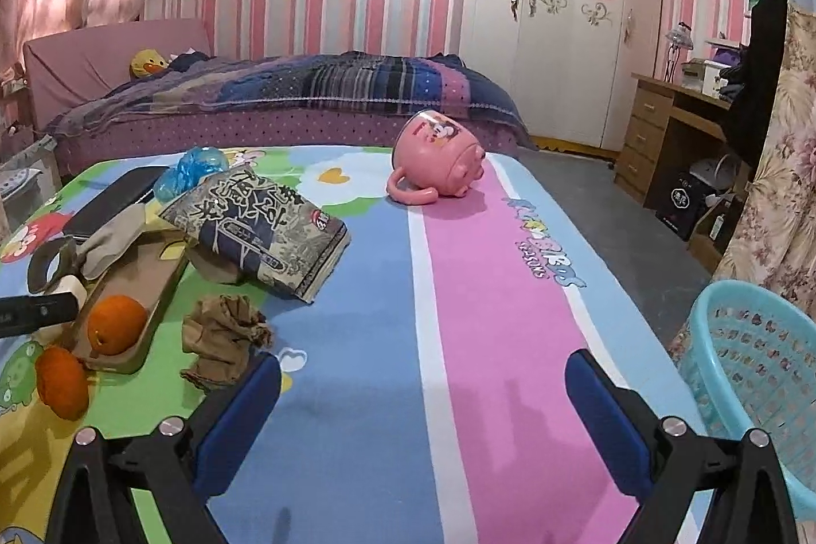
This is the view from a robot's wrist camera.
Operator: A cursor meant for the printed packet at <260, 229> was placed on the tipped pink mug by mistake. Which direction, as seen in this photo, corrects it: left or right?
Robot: left
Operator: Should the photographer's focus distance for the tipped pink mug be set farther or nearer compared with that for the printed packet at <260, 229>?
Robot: farther
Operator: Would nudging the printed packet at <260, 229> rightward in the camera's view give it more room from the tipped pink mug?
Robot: no
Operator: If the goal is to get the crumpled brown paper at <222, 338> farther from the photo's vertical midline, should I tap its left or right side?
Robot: right
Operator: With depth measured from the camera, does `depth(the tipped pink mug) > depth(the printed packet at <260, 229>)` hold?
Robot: yes
